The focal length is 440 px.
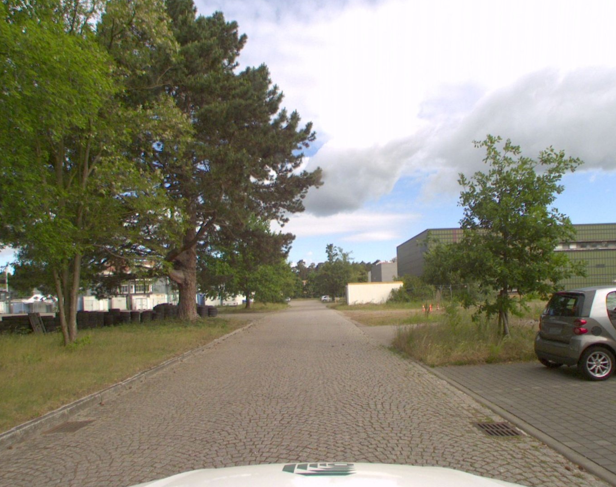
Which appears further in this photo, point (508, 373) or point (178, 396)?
point (508, 373)

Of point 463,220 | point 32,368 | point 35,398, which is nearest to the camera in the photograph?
point 35,398

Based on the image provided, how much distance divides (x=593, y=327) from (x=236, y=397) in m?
6.03

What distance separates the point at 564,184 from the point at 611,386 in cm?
687

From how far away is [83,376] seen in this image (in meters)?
8.09

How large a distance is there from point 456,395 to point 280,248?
23.6m

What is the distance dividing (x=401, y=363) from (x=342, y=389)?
10.9 ft

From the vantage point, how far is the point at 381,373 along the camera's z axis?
331 inches

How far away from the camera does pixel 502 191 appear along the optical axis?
38.9ft

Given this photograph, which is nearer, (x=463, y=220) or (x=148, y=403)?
(x=148, y=403)

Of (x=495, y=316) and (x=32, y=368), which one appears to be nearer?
(x=32, y=368)

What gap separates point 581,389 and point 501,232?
17.1 ft

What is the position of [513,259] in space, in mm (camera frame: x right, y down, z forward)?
(5578, 463, 11809)

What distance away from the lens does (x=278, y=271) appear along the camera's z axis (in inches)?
1945

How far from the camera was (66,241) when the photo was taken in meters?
10.4

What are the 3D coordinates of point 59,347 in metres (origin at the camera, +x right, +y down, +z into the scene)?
(-7.02, 2.93, 12.17)

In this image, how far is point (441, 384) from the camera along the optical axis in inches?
297

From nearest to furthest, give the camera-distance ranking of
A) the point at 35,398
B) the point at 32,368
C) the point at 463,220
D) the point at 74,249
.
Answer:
the point at 35,398
the point at 32,368
the point at 74,249
the point at 463,220

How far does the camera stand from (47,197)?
10.4 m

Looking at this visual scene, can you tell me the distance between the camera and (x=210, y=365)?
34.0ft

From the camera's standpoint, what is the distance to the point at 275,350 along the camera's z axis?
41.5ft

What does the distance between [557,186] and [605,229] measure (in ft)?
205

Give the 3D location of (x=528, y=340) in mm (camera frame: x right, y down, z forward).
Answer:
(4997, 2176, 9635)
